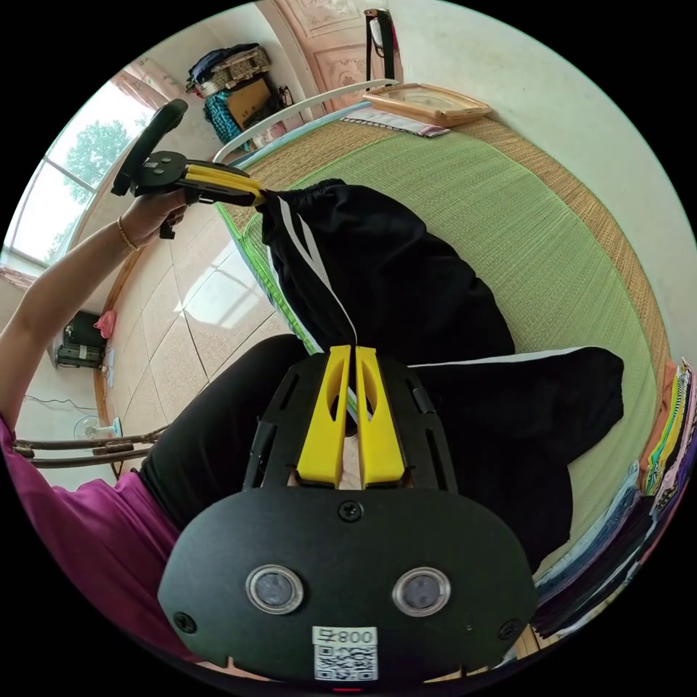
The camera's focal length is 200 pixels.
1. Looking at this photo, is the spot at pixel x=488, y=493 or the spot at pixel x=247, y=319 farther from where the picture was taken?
spot at pixel x=247, y=319
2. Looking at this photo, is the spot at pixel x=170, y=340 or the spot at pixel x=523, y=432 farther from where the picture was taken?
spot at pixel x=170, y=340
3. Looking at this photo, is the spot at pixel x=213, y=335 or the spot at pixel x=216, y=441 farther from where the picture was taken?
spot at pixel x=213, y=335
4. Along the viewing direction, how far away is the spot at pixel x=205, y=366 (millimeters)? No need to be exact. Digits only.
1017
